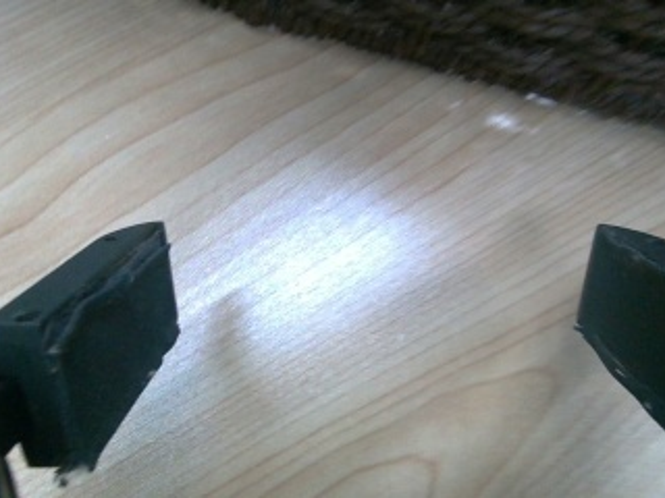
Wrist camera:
Prompt: In this picture, how far from the camera is the surface at 607,376?
(a) 21cm
(b) 11cm
(c) 40cm
Response: (b)

Prompt: What's the distance between the basket at 574,52 and the surface at 589,341?
(a) 11cm
(b) 8cm
Response: (b)

Prompt: Please identify which of the surface at 589,341 and the basket at 574,52 is nearest the camera.
(a) the surface at 589,341
(b) the basket at 574,52
Response: (a)

Prompt: Depth estimate for the surface at 632,262, please.
(a) 8cm
(b) 5cm
(c) 3cm
(d) 13cm
Response: (a)

Prompt: Estimate the camera's range to the surface at 204,67.
(a) 14cm
(b) 57cm
(c) 114cm
(d) 29cm
Response: (a)

Prompt: depth of the surface at 192,322
(a) 6cm
(b) 12cm
Response: (b)

